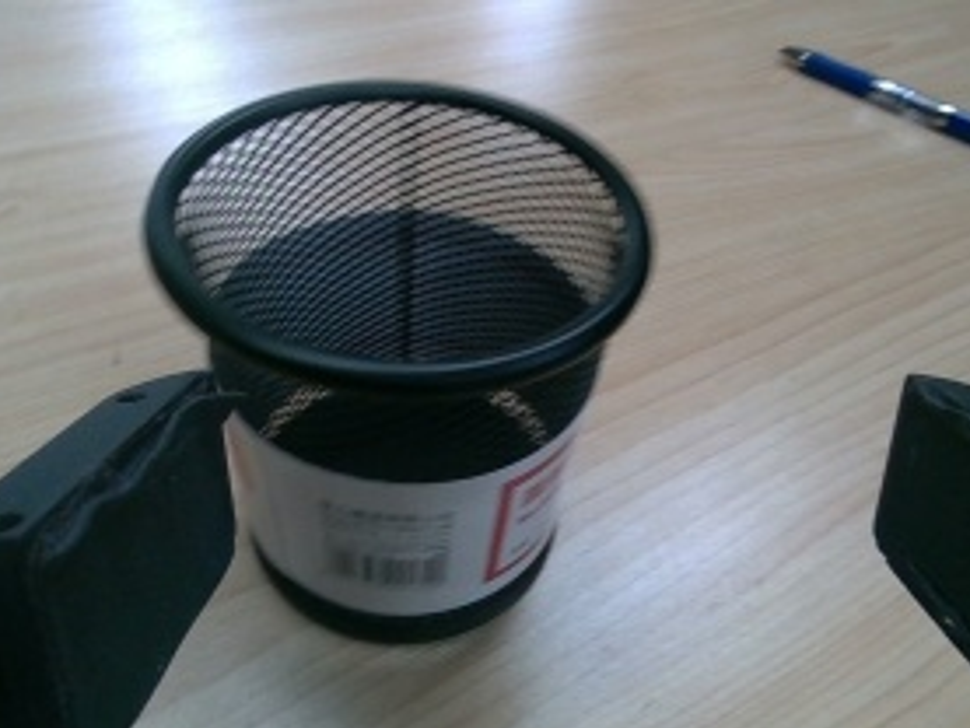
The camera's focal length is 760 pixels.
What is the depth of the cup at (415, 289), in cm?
17.1
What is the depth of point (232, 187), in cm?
14.7
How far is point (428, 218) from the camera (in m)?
0.17
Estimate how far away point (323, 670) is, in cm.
18.2
